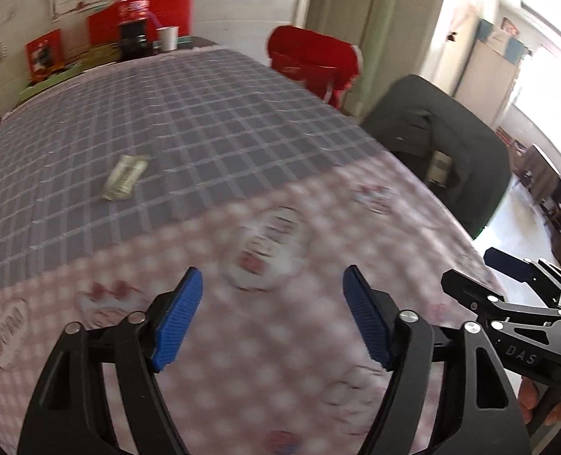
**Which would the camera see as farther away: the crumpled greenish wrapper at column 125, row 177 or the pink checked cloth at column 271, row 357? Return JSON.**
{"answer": "crumpled greenish wrapper"}

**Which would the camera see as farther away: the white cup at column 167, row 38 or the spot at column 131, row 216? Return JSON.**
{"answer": "white cup at column 167, row 38"}

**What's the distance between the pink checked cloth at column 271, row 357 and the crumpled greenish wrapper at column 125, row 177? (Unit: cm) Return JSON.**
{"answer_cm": 24.3}

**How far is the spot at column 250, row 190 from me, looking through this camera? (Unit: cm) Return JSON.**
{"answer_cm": 25.4}

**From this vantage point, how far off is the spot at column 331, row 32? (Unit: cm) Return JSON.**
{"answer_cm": 159.4}

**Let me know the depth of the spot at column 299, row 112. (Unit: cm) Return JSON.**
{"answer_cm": 37.7}

